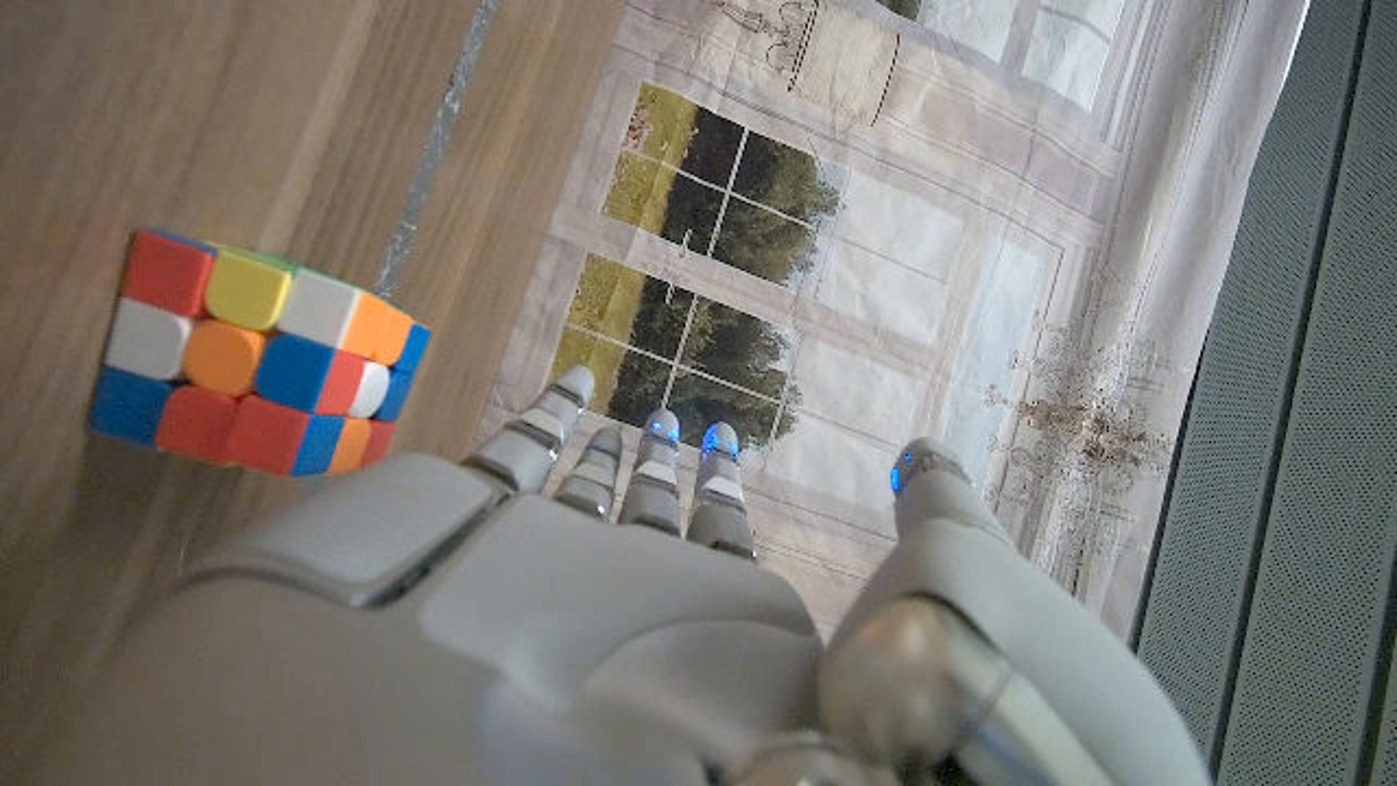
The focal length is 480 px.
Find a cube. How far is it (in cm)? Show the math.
Location: (249, 356)
Endpoints: (212, 388), (231, 326)
Apparent span = sqrt((231 - 212)^2 + (388 - 326)^2) = 65 px
Actual span: about 1.7 cm
Distance from the camera = focal length * actual span / apparent span = 480 * 1.7 / 65 = 12.6 cm
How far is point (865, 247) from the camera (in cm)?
57.7
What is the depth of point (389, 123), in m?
0.220
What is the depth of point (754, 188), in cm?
56.1
